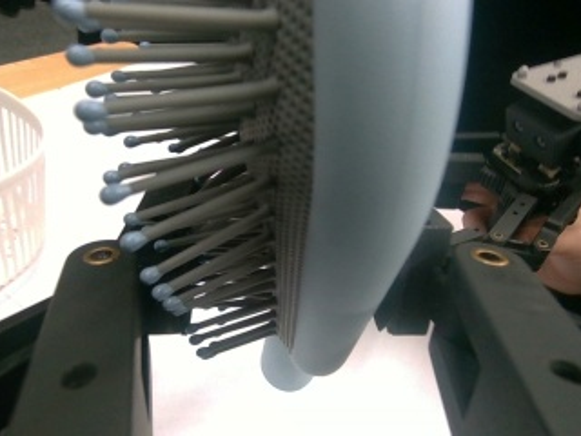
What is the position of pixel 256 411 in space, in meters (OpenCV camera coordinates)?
(-0.022, 0.123, 0.249)

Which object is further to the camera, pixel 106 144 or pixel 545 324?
pixel 106 144

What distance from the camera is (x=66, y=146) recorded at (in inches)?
14.05

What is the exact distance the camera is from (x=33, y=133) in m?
0.24

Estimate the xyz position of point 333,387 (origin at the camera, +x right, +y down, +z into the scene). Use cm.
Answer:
(2.9, 12.0, 28.1)

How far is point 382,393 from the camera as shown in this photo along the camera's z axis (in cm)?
29.2

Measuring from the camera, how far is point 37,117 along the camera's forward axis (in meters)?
0.23

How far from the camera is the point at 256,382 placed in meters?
0.26

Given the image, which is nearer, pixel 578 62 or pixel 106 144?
pixel 578 62

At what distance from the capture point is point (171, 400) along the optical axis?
0.23 metres

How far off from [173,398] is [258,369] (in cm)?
6.1

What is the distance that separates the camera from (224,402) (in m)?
0.25

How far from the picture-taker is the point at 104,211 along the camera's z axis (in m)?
0.32

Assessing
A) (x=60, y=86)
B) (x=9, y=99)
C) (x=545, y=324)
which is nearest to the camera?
(x=545, y=324)

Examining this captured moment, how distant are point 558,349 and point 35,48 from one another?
6.813ft

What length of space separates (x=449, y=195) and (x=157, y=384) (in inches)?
9.59

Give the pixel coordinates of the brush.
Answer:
(376,182)

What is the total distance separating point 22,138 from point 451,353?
27.9cm
